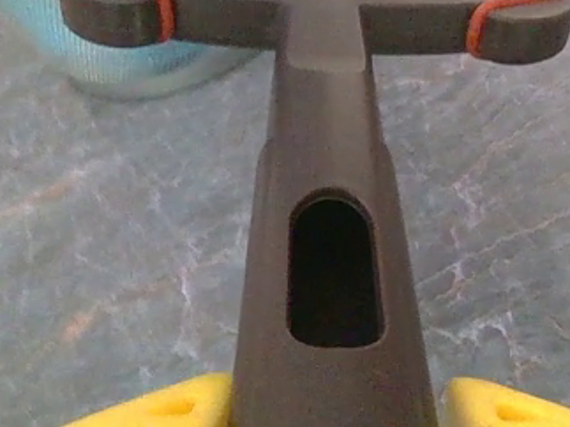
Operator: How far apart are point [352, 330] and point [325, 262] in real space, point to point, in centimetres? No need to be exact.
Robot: around 1 cm
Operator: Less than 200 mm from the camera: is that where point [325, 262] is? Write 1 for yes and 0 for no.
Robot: 1
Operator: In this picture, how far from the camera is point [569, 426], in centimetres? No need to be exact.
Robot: around 7 cm
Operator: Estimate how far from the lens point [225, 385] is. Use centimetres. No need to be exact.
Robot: around 9 cm
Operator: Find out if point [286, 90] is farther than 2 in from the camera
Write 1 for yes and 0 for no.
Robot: 1
